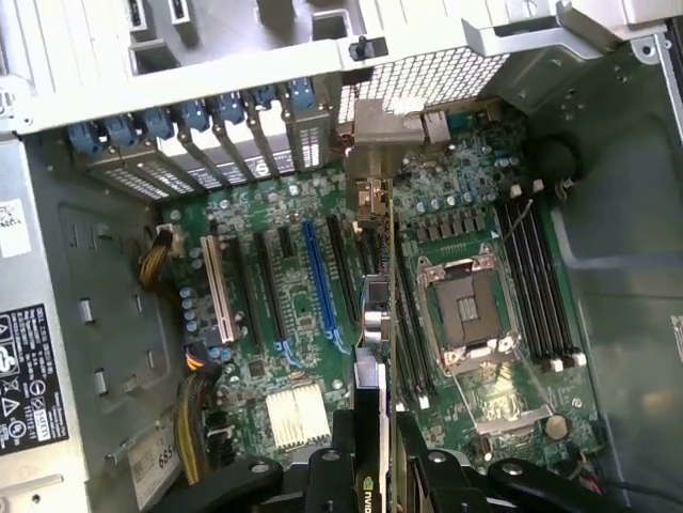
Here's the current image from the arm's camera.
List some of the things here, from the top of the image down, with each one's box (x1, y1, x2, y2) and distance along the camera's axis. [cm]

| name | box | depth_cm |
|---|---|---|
| green motherboard | [163, 114, 600, 467] | 35.9 |
| black yellow cable bundle | [139, 230, 174, 291] | 27.8 |
| computer processor | [417, 244, 519, 370] | 35.3 |
| black yellow cable bundle | [174, 362, 222, 484] | 26.3 |

